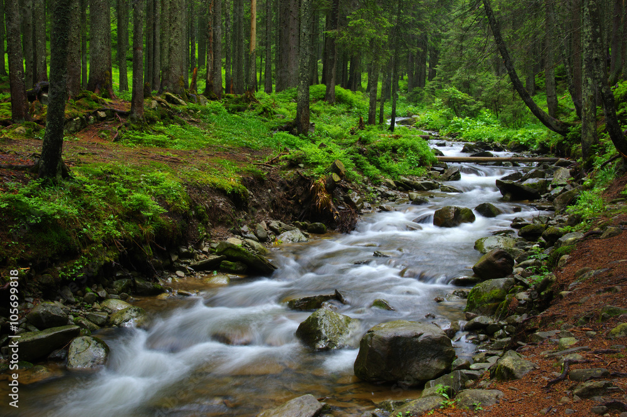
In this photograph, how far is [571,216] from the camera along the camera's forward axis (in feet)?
27.5

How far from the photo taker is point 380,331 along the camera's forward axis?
4.71m

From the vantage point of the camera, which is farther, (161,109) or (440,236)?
(161,109)

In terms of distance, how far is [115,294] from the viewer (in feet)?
20.9

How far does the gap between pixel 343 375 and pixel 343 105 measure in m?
20.4

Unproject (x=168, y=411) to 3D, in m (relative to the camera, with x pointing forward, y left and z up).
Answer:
(4.26, 1.58, -2.22)

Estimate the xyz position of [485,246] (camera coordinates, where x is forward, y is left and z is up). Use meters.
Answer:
(8.82, -3.91, -0.85)

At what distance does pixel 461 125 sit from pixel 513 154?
10.5 metres

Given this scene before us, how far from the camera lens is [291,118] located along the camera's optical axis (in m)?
16.7

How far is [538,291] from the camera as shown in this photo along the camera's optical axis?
5.16 meters

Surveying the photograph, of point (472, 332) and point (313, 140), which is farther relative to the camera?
point (313, 140)

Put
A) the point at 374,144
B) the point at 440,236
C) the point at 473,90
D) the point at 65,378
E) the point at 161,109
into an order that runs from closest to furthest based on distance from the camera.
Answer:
1. the point at 65,378
2. the point at 440,236
3. the point at 161,109
4. the point at 374,144
5. the point at 473,90

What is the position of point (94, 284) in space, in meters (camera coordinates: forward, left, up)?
(6.16, 3.47, -1.20)

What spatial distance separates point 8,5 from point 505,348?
10.8 meters

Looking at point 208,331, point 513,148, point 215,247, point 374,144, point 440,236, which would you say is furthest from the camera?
point 513,148

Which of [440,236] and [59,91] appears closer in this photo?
[59,91]

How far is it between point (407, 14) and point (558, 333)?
28833 mm

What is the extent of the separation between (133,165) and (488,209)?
32.4 feet

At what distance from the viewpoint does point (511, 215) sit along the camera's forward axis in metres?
11.7

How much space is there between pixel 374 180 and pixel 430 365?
1102cm

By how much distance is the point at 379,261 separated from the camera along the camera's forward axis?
8773 millimetres

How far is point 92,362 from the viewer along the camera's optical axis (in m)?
4.88

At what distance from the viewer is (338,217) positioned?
1113 centimetres
